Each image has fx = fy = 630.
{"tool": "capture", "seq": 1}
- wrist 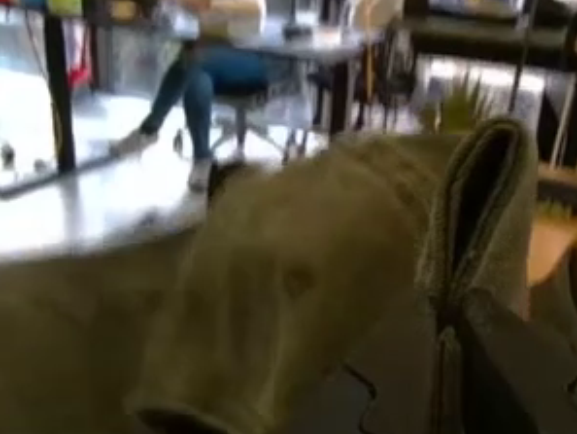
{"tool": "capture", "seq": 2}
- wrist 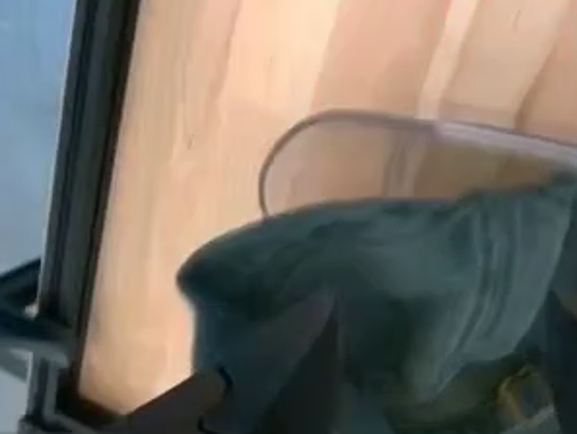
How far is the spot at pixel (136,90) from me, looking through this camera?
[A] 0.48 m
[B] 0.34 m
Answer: B
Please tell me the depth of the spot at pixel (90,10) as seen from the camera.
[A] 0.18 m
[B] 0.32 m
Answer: B
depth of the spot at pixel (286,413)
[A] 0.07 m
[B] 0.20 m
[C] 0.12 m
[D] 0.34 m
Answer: A
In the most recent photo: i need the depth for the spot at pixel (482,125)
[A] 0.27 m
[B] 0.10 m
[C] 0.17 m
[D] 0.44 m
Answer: A
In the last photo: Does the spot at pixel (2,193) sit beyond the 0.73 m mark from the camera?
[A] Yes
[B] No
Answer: A
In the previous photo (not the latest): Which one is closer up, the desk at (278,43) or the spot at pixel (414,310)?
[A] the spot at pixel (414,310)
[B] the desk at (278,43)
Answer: A
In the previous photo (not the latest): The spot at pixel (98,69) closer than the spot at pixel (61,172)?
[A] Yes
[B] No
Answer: B
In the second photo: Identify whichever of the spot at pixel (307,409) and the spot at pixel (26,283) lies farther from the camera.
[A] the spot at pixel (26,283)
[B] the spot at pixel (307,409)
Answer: A
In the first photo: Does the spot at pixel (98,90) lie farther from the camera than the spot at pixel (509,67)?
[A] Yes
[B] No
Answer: A
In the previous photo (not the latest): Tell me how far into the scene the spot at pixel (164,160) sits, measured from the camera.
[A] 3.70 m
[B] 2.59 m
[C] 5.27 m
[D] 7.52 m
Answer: A
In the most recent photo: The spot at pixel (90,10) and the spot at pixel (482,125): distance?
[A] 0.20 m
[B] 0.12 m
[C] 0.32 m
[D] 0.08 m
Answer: A
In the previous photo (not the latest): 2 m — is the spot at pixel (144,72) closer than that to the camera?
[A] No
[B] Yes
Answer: A
